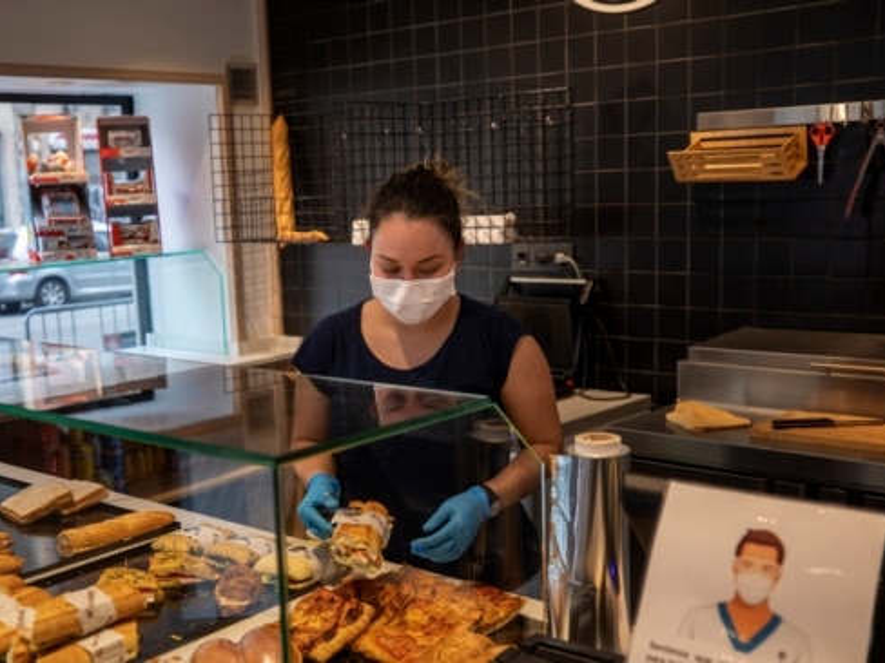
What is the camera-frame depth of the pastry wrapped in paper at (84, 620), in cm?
143.0
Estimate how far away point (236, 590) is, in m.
1.47
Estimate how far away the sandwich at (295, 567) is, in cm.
141.9
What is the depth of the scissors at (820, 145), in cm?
310.9
